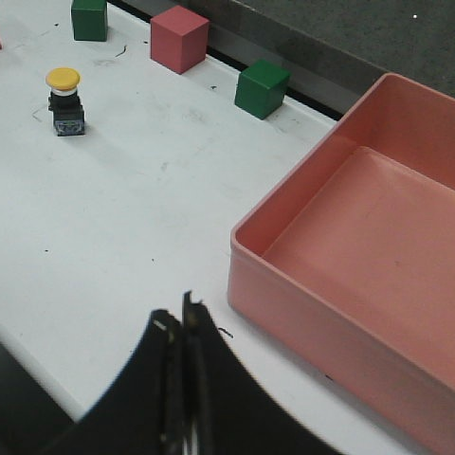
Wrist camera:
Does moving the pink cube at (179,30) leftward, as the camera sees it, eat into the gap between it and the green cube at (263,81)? no
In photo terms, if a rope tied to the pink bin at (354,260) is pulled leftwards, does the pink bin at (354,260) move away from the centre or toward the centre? toward the centre
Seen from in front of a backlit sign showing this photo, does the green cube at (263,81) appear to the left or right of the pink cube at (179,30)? right
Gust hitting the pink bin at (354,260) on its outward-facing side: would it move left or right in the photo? left
